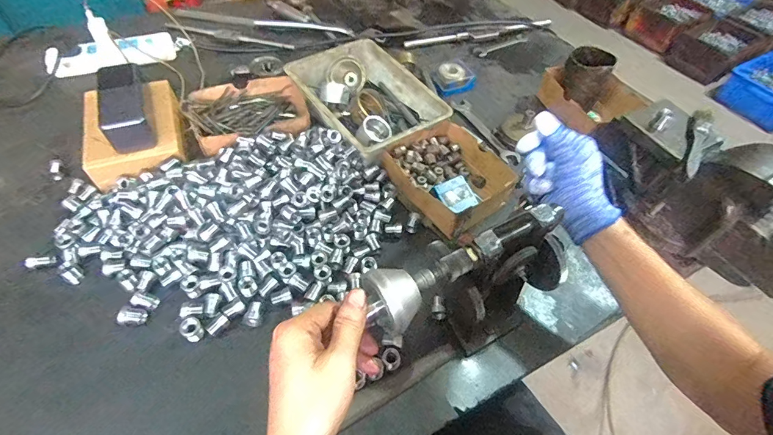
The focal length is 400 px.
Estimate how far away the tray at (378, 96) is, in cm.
65.1
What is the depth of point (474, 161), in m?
0.569
